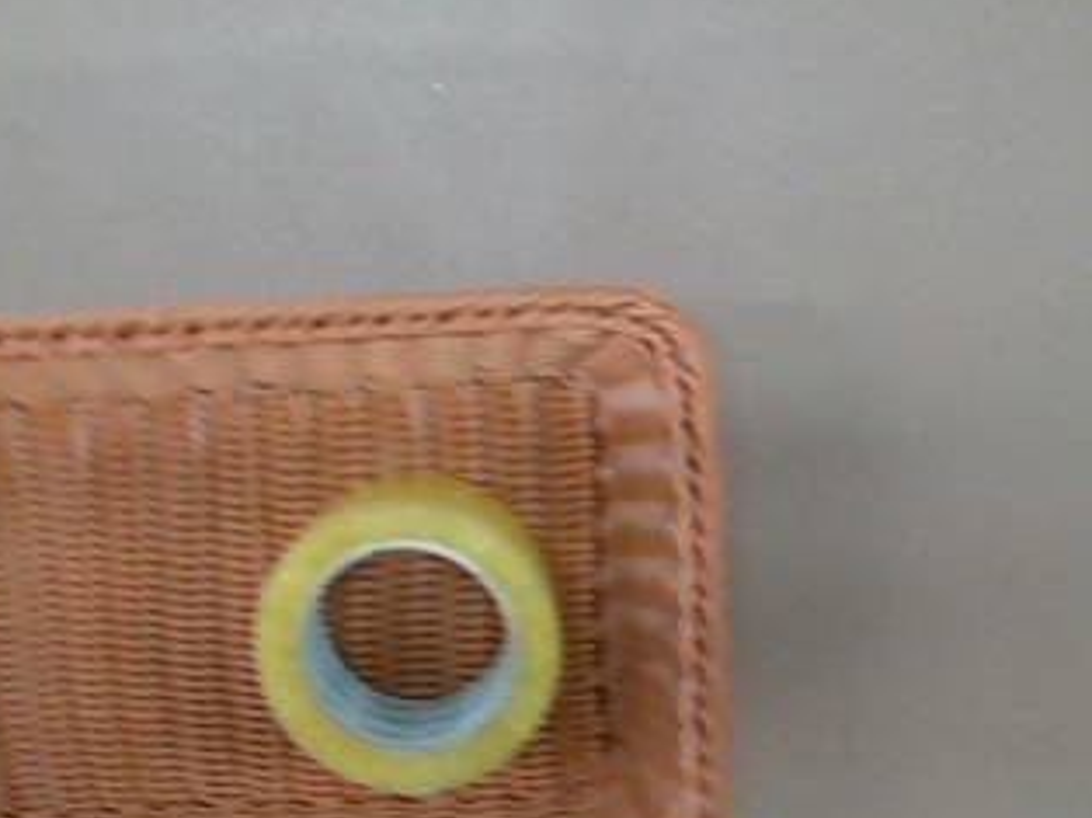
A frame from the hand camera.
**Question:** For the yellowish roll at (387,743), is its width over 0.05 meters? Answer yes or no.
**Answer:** Yes.

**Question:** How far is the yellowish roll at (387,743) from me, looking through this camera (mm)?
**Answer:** 504 millimeters.

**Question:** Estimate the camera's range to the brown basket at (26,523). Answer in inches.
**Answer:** 21.4 inches.

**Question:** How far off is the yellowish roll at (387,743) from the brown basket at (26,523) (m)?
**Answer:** 0.172 meters.

